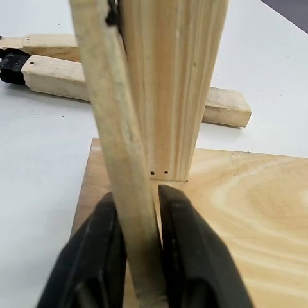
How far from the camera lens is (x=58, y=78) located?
18.3 centimetres

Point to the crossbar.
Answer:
[116,148]

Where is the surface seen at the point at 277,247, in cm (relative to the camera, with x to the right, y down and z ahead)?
(7.1, 5.3, 10.8)

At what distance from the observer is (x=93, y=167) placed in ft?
0.42

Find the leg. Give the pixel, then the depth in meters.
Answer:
[174, 84], 0.093 meters

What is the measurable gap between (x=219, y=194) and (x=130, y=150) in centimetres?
8.8

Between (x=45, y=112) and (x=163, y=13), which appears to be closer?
(x=163, y=13)

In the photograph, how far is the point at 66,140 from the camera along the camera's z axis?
0.545ft

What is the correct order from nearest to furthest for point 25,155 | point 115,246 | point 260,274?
point 115,246
point 260,274
point 25,155

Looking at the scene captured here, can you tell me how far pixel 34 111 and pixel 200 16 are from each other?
165 mm

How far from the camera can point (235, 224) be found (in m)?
0.12

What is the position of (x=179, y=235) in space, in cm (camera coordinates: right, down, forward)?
(0.8, 2.5, 5.7)

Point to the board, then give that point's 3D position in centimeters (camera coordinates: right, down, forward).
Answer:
(269, 200), at (7.5, 3.0, 12.6)

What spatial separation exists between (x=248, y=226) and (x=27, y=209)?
143mm

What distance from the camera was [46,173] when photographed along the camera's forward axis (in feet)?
0.48

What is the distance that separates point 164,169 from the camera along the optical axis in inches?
4.75

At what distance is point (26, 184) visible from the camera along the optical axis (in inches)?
5.45

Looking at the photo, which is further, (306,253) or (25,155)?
(25,155)

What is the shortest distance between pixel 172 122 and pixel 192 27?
42mm

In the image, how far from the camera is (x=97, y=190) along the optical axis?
118 millimetres
